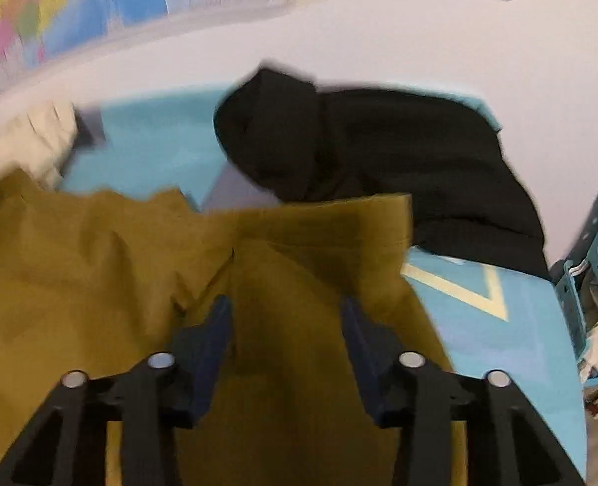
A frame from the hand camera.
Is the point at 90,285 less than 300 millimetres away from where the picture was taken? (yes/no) yes
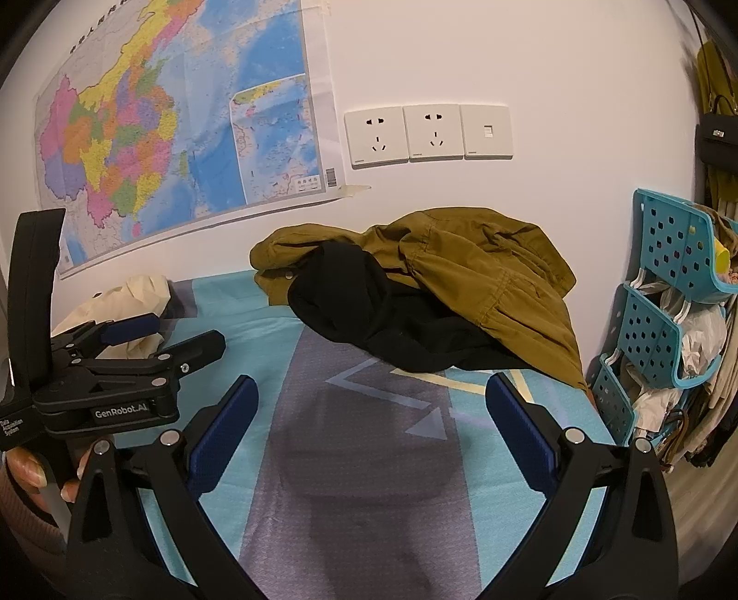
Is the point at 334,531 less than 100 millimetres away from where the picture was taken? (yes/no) no
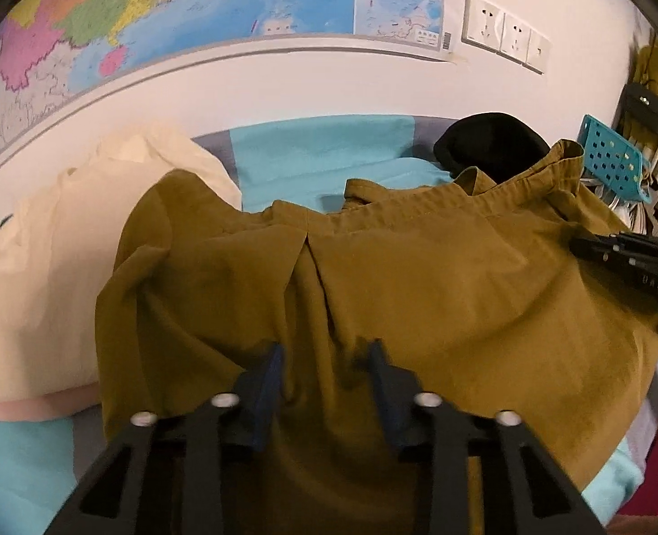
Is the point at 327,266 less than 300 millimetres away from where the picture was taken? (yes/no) yes
